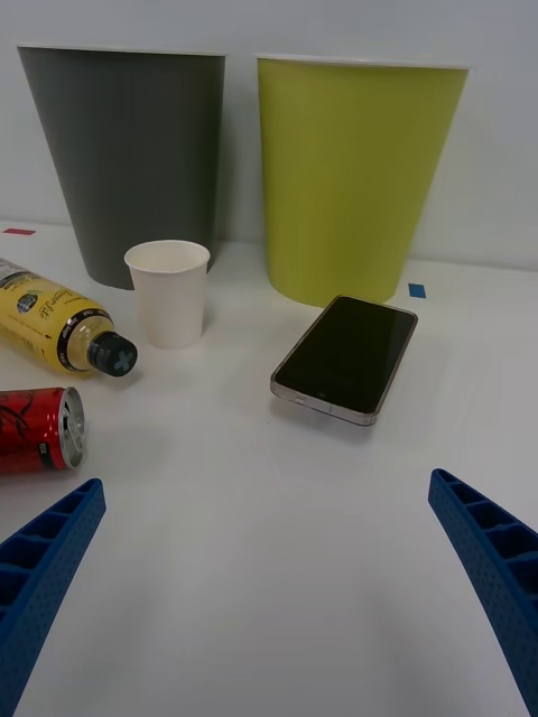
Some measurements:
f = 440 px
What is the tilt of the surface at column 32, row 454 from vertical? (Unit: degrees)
9
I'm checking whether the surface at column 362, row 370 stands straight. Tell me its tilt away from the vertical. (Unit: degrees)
89
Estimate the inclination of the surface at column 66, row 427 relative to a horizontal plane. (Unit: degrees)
82
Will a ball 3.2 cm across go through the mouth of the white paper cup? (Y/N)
Y
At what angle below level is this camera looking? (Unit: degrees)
35
